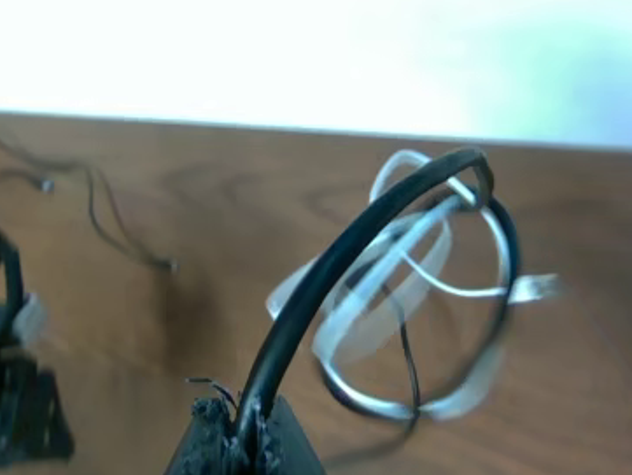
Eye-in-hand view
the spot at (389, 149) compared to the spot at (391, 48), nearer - The spot at (391, 48).
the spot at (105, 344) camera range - 608 mm.
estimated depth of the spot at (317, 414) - 525 mm.
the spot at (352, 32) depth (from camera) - 577 mm.
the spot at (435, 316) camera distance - 556 mm.
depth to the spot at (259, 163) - 708 mm.
